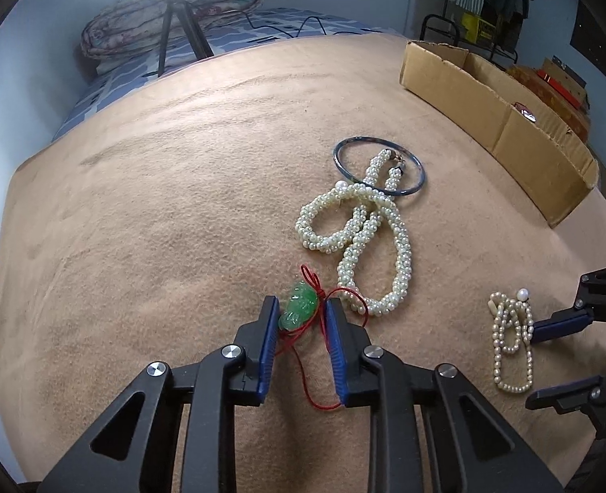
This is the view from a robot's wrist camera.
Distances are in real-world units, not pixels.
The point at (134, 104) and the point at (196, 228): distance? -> roughly 28.2 centimetres
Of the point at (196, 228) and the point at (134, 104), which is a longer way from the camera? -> the point at (134, 104)
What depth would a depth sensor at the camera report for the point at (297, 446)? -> roughly 8.8 centimetres
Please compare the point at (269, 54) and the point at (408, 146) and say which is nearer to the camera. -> the point at (408, 146)
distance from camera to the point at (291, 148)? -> roughly 18.2 centimetres
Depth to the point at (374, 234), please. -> roughly 14.4 centimetres
